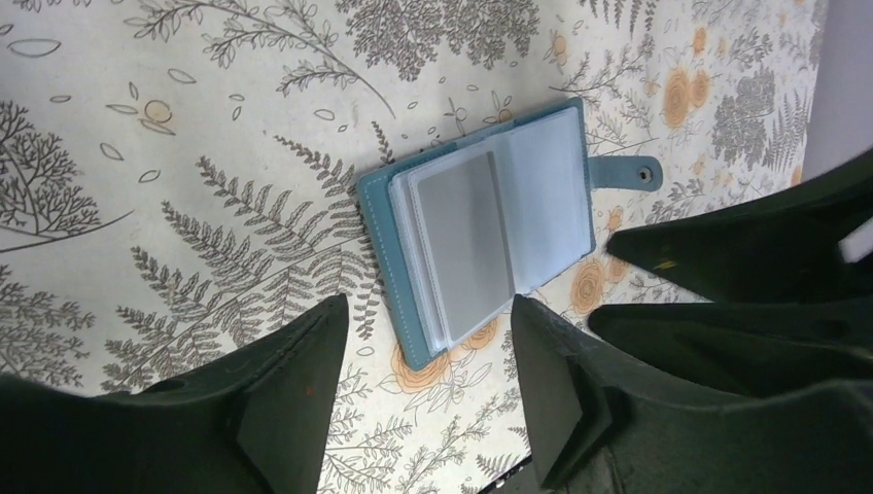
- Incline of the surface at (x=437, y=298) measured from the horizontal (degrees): 3
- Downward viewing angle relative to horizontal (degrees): 51
